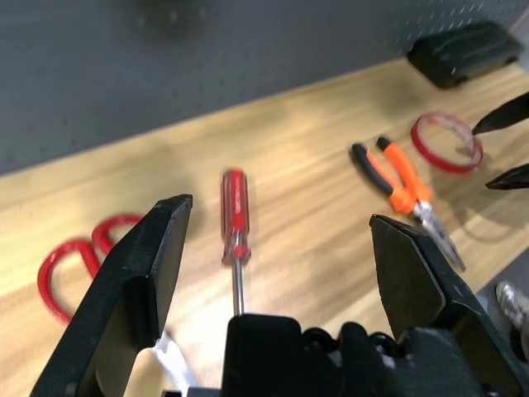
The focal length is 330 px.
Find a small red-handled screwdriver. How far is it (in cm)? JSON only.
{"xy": [234, 202], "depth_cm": 29.2}
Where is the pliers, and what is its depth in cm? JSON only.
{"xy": [408, 198], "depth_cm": 32.0}
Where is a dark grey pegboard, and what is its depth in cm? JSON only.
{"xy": [96, 72], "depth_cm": 23.6}
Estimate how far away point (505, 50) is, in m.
0.493
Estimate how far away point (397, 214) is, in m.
0.321
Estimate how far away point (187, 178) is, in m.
0.322
